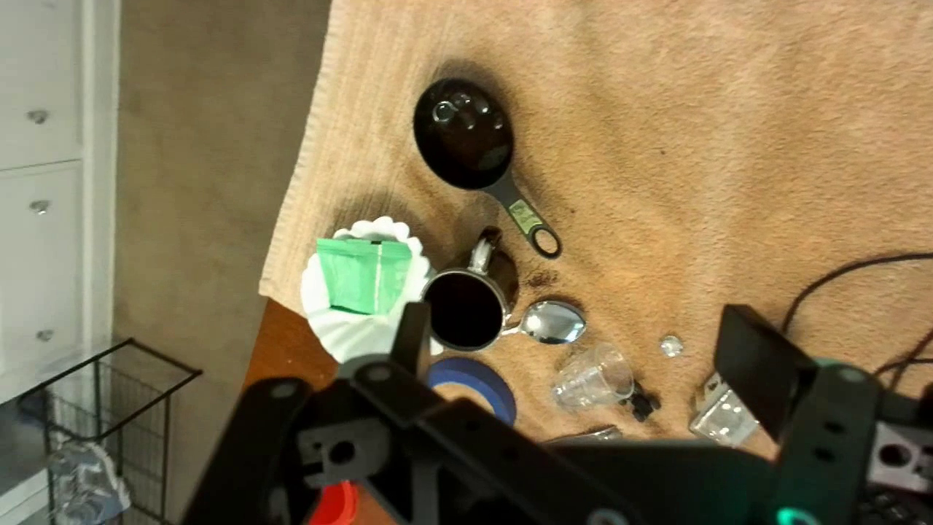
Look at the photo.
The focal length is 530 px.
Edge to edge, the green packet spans 7.9cm.
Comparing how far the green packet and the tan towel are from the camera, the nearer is the tan towel.
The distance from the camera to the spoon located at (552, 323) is 48.1cm.
